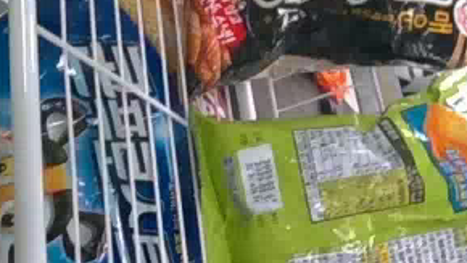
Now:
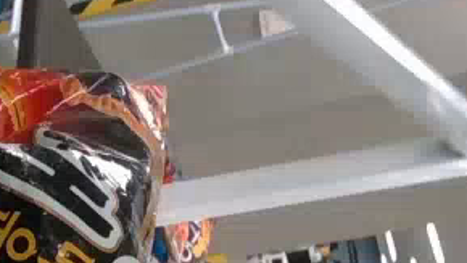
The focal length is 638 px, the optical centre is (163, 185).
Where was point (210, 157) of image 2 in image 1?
out of view
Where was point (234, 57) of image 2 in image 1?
out of view
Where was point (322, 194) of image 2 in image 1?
out of view
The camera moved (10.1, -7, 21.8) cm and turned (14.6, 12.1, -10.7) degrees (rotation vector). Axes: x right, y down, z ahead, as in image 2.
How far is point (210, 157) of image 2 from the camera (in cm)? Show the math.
Same point in image 1: out of view, so can't triangulate
Estimated depth ≈ 181.4 cm
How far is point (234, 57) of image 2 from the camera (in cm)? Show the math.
Same point in image 1: out of view, so can't triangulate
Estimated depth ≈ 173.9 cm
